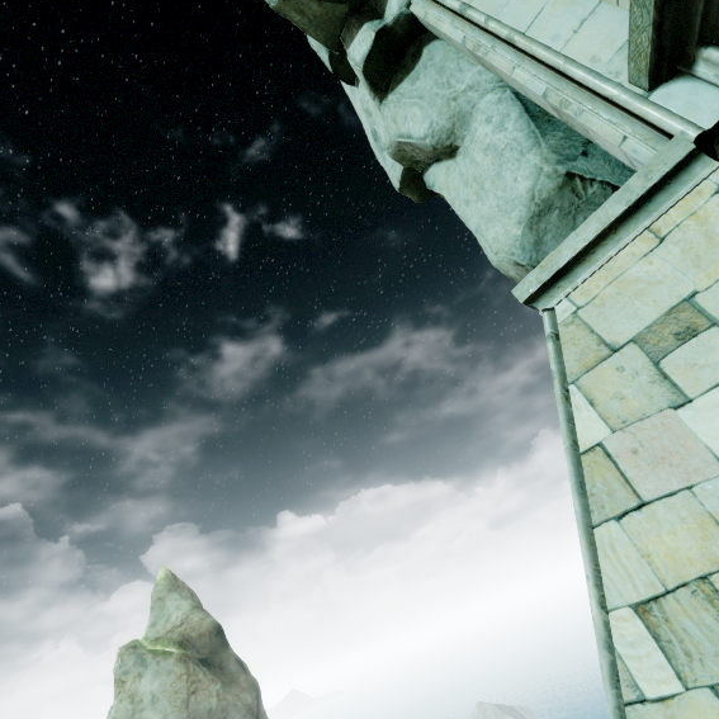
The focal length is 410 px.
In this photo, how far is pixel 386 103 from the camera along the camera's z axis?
628 cm

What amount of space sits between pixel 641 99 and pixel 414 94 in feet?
12.5

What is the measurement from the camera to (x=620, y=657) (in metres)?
2.49

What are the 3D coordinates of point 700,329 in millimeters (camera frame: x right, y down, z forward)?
(1969, -180, 2431)

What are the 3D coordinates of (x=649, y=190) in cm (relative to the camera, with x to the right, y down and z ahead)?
(185, -108, 267)

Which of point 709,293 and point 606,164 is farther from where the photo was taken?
point 606,164

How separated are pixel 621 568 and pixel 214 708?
42552 millimetres

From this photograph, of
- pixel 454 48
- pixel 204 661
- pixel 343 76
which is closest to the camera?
pixel 454 48

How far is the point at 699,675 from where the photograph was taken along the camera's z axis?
2228mm

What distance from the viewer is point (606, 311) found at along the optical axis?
2815 mm

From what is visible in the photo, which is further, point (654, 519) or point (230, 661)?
point (230, 661)

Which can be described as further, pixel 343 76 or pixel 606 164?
pixel 343 76

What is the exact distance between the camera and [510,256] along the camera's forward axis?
4926 mm

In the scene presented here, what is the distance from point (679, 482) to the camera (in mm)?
2404

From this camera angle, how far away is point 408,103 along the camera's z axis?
19.2ft

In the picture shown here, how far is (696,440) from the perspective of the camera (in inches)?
93.5

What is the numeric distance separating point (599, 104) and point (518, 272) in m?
2.16

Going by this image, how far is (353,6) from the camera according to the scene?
238 inches

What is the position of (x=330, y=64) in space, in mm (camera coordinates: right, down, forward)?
(-576, -5701, 7760)

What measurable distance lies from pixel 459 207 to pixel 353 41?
3.10 meters

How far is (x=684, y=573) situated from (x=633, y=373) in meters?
1.15

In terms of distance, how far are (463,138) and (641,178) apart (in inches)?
128

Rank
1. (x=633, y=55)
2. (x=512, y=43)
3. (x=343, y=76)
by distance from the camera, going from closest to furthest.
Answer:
1. (x=633, y=55)
2. (x=512, y=43)
3. (x=343, y=76)
